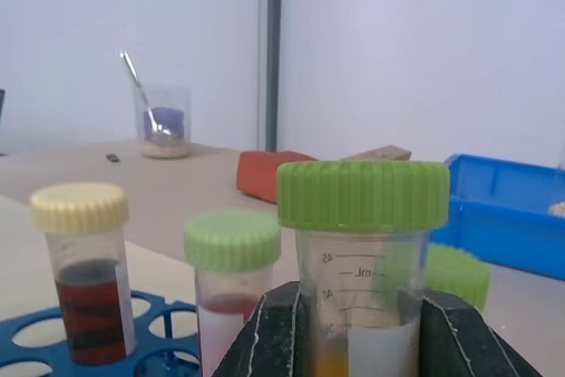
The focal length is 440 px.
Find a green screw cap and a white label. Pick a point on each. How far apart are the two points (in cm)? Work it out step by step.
Green screw cap: pixel (226, 239), depth ~ 14.6 cm
White label: pixel (218, 328), depth ~ 15.9 cm
Gap across the image ~ 3.2 cm
Depth gap = 15.9 - 14.6 = 1.3 cm
Total distance = sqrt(gap across the image**2 + depth gap**2) = sqrt(3.2**2 + 1.3**2) = 3.5 cm
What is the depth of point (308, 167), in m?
0.075
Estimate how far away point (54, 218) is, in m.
0.163
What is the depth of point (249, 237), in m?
0.148
